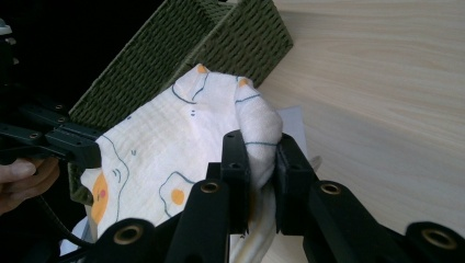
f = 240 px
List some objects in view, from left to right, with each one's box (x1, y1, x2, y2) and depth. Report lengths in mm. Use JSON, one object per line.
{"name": "green woven basket", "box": [69, 0, 293, 204], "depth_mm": 344}
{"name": "white paper sheet", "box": [277, 106, 308, 159], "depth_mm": 324}

